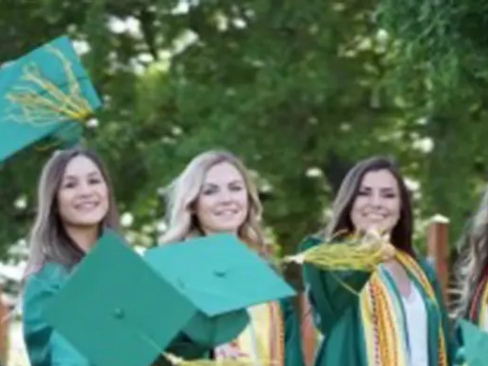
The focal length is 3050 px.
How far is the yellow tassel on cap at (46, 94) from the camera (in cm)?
873.2
